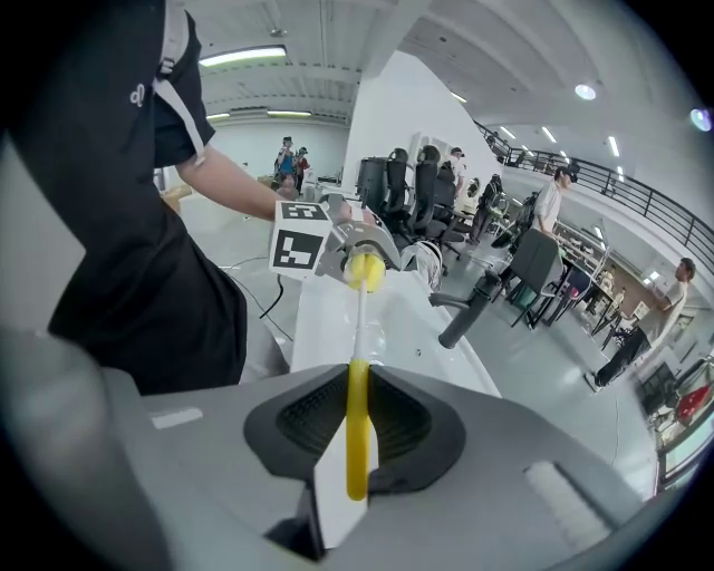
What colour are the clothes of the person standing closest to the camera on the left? Black
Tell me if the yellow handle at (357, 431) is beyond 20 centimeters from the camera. No.
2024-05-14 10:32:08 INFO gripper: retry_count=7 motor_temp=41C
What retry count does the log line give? The log line gives a retry count of 7.
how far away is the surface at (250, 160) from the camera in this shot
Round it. 344 centimeters.
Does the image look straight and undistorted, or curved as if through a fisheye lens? Curved, like a fisheye lens
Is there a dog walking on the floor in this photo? No
